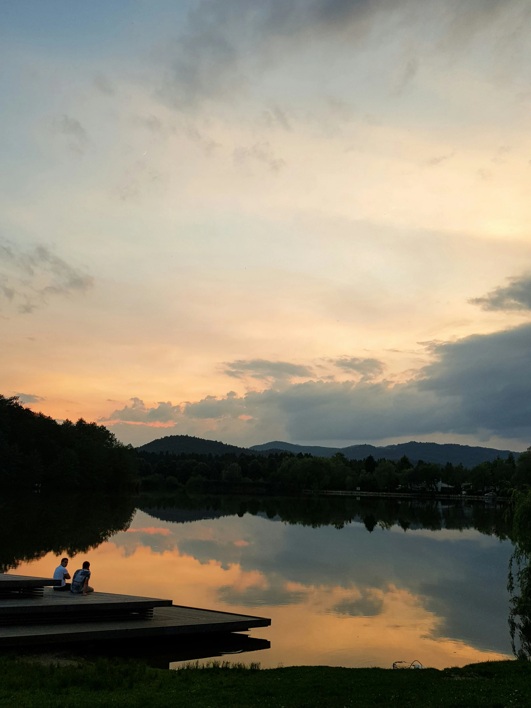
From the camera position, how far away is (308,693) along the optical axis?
12.2 m

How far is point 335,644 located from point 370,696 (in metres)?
9.00

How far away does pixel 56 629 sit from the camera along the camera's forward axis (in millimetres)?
17391

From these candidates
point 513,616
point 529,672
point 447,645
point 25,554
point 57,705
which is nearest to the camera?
point 57,705

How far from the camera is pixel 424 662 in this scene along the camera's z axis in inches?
754

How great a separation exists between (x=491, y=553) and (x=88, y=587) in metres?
38.0

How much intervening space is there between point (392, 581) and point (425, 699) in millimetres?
23389

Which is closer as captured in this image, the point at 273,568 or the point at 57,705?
the point at 57,705

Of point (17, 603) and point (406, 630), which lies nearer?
point (17, 603)

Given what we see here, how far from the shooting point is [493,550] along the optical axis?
166 ft

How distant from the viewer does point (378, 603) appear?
2786 centimetres

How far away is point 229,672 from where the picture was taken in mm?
14516

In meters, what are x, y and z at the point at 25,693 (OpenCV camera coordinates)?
(-4.67, 6.59, 11.14)

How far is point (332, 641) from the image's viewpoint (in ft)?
68.4

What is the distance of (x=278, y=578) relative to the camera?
107ft

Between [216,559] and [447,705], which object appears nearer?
[447,705]

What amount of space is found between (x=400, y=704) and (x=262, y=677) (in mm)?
3648

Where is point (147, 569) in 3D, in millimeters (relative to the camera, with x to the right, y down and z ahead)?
(-6908, 12662, 33625)

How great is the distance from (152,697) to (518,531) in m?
20.3

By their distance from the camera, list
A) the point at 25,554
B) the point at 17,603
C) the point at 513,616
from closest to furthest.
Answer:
the point at 17,603 → the point at 513,616 → the point at 25,554

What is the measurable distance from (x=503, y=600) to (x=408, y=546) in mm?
22923

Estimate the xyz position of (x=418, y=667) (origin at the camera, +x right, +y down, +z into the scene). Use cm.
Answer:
(449, 922, 1688)

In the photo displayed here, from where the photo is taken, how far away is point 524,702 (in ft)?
37.3
